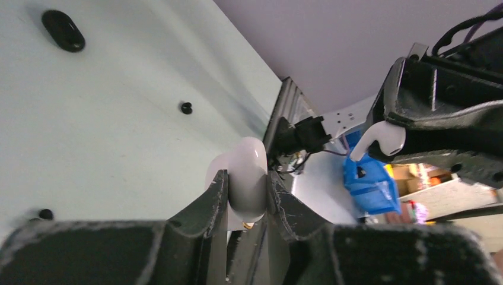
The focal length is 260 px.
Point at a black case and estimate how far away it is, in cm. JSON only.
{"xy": [62, 29], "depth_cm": 37.5}
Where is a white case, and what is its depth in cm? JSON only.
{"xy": [242, 159], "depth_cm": 13.8}
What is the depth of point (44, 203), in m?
0.309
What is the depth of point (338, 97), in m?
0.925
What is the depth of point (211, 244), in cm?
7.6
